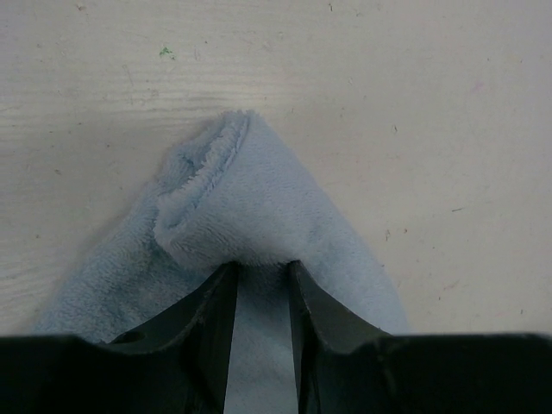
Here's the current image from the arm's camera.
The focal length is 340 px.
distance from fingertips to the blue towel @ column 233, row 196 (centimetres) = 3
